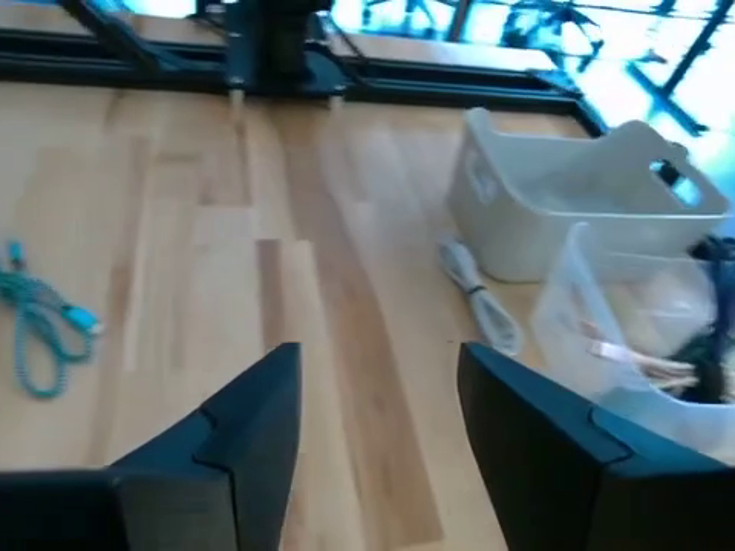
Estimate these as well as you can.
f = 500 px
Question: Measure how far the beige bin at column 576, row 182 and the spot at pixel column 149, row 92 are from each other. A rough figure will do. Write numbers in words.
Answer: four hundred forty-six millimetres

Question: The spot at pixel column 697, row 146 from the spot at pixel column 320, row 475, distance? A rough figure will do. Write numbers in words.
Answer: two thousand nine hundred eighty-seven millimetres

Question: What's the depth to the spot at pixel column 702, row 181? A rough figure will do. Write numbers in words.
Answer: four hundred thirty-six millimetres

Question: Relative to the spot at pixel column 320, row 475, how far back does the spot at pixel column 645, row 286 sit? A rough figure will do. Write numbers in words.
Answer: one hundred sixty millimetres

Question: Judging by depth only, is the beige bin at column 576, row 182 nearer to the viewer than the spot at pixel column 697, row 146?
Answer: yes

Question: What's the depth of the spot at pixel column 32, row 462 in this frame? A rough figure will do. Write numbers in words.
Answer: two hundred forty-eight millimetres

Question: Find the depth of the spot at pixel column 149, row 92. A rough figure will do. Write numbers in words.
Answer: four hundred ninety-eight millimetres

